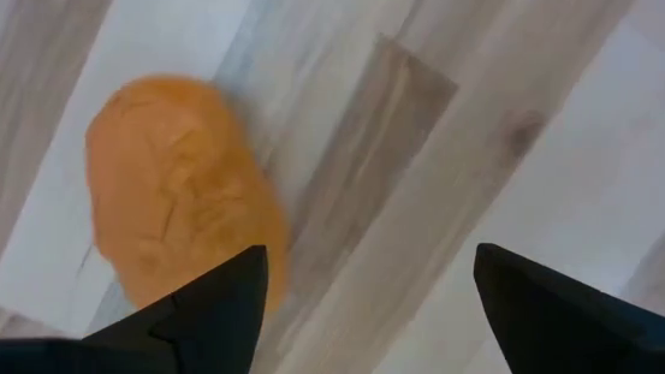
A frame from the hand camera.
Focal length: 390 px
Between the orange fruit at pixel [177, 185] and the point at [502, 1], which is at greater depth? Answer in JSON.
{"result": "point at [502, 1]"}

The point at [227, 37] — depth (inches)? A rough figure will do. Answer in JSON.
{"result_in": 6}

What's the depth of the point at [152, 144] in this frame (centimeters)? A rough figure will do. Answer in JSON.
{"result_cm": 11}

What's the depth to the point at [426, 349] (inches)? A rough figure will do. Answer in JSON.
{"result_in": 8}

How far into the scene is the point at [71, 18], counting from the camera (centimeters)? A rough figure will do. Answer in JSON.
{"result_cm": 15}

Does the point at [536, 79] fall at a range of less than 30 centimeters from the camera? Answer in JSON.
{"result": true}

